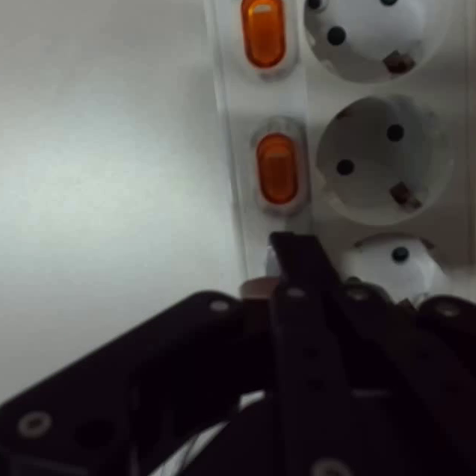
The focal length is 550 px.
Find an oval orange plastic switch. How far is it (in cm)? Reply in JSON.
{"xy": [263, 7], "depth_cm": 15.3}
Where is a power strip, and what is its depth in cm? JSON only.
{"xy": [342, 17], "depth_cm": 16.5}
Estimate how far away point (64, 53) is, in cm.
20.4
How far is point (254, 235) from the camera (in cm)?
17.8
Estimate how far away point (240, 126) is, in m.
0.168
